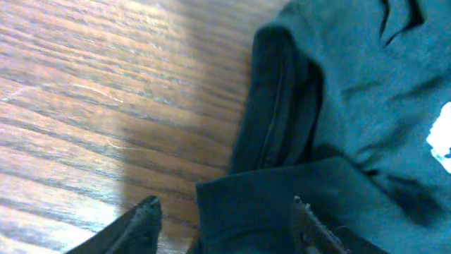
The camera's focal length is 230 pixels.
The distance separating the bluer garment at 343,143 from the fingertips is 6.5 centimetres.
